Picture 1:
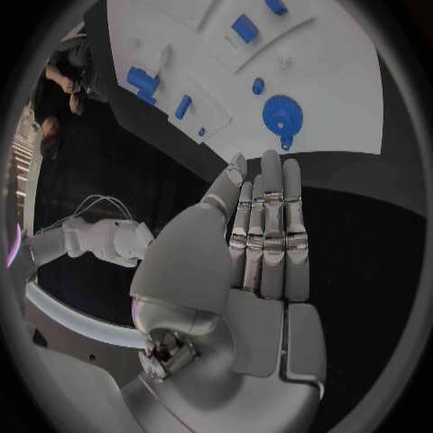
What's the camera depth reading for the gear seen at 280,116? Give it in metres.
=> 0.127 m
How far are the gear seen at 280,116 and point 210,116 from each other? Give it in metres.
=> 0.133 m
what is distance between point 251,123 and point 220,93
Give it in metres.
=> 0.069 m
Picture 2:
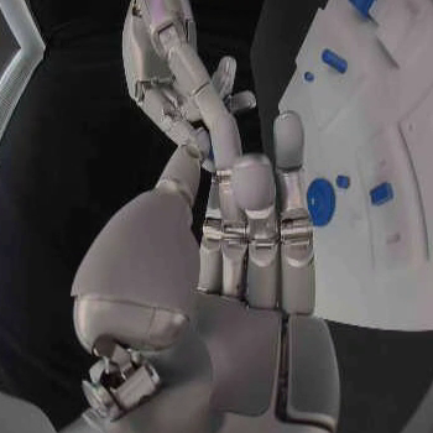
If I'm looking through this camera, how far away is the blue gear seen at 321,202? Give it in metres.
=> 0.218 m
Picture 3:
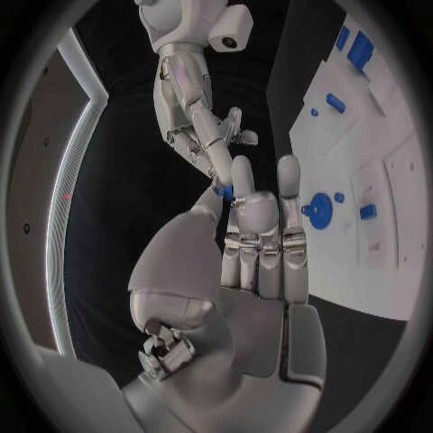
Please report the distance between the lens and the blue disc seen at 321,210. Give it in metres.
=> 0.176 m
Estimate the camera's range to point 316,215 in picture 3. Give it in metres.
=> 0.189 m
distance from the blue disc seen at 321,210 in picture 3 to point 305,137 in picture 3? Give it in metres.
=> 0.166 m
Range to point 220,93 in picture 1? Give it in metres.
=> 0.155 m
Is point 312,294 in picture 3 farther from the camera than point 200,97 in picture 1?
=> Yep
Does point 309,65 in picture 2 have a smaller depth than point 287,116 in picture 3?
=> Yep
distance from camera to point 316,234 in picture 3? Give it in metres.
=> 0.204 m
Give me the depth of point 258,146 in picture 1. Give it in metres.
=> 0.236 m
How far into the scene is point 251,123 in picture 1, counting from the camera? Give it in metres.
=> 0.189 m
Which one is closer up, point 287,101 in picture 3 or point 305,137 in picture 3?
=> Point 305,137 in picture 3
